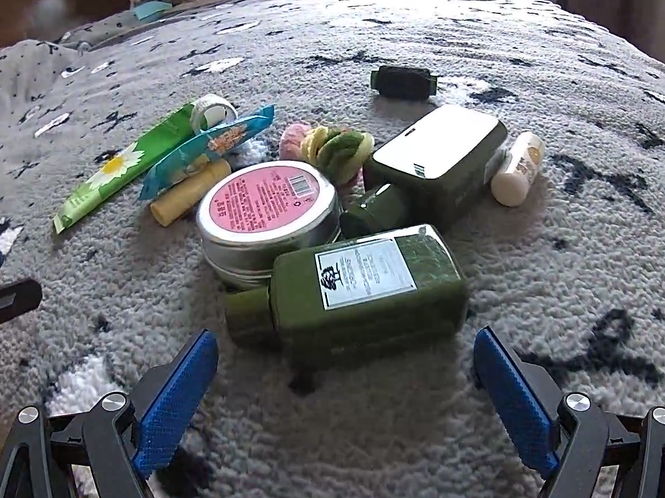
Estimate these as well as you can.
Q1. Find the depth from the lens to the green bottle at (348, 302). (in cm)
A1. It's 10.5 cm away.

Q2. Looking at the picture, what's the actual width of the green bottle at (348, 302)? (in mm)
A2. I'd estimate 43 mm.

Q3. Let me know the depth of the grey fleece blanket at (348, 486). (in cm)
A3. Maybe 8.7 cm.

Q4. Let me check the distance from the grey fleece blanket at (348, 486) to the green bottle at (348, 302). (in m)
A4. Roughly 0.060 m in a straight line.

